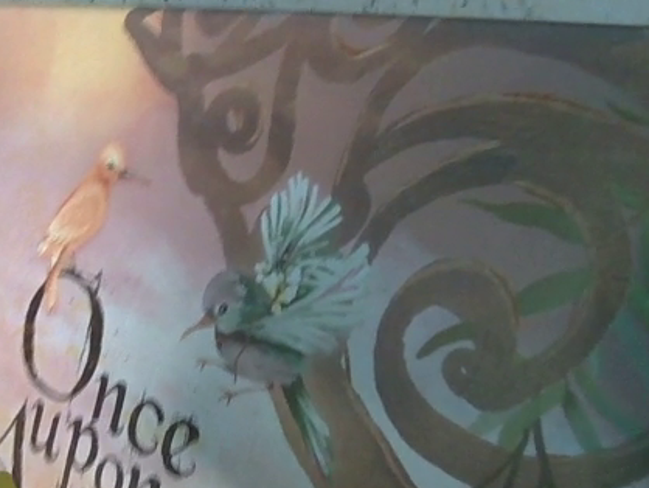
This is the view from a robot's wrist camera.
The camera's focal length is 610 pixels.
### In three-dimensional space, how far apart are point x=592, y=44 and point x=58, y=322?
Roughly 10.9 centimeters

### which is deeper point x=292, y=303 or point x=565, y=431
Point x=292, y=303

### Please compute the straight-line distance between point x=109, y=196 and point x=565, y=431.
Roughly 9.3 centimeters

